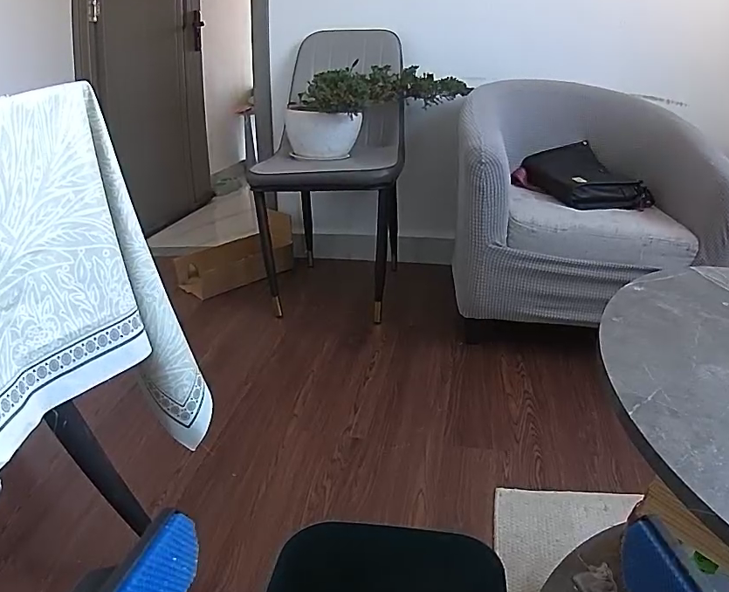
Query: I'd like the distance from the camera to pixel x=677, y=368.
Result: 12.7 in.
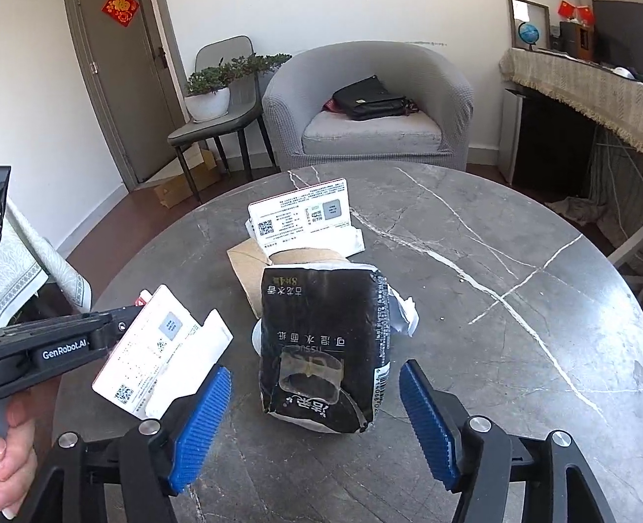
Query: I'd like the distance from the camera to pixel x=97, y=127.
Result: 64.0 in.
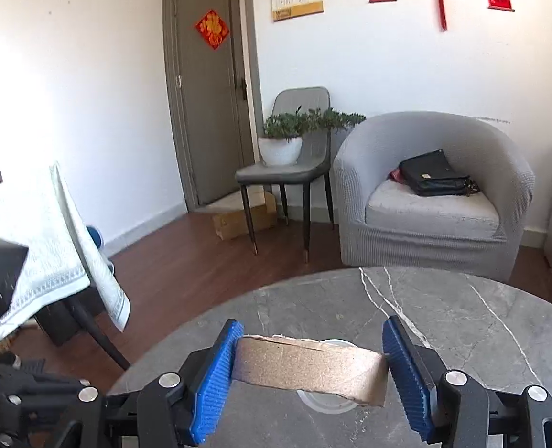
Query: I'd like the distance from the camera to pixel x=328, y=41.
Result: 54.0 in.
